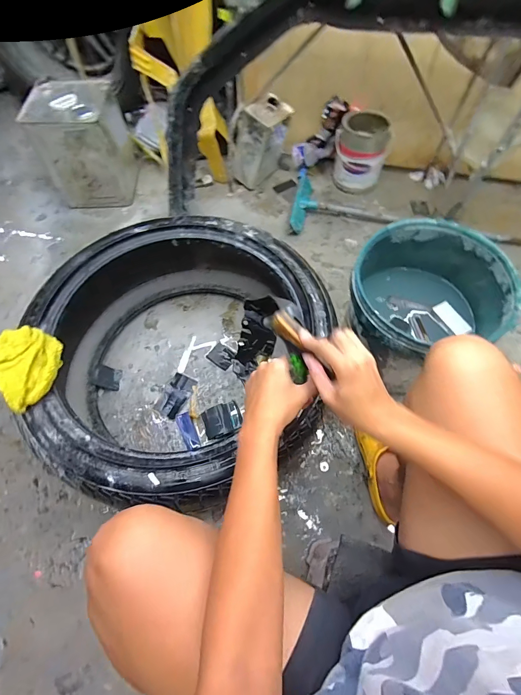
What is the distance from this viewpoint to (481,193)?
1.20 metres

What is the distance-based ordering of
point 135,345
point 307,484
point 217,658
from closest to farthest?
1. point 217,658
2. point 307,484
3. point 135,345

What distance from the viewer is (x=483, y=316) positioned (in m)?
0.73

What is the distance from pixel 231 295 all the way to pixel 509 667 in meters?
0.91

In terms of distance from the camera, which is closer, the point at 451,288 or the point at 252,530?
the point at 252,530

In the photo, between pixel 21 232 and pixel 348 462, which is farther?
pixel 21 232

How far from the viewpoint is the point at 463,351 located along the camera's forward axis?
0.42 meters

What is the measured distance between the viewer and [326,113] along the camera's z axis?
1.17 m

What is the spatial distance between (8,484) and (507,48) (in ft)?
5.44

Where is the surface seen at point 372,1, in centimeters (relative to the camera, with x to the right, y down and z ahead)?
(24.4, -75.4, 73.8)

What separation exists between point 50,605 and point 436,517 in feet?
2.49

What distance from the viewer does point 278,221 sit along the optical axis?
3.931 feet

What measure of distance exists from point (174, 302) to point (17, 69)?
1241 millimetres

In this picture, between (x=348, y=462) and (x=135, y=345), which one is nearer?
(x=348, y=462)

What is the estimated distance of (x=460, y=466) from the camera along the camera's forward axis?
1.109ft

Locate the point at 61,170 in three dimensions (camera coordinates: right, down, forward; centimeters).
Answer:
(-64.6, -57.4, 110.0)

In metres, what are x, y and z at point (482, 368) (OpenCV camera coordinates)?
(0.267, 0.026, 0.406)

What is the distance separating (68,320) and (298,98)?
107.8 centimetres

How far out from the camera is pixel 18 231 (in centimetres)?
115.0

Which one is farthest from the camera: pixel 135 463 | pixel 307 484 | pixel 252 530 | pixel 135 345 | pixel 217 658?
pixel 135 345

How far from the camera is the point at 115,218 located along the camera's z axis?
121.7cm

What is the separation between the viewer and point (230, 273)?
1021 mm

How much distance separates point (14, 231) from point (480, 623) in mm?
1475
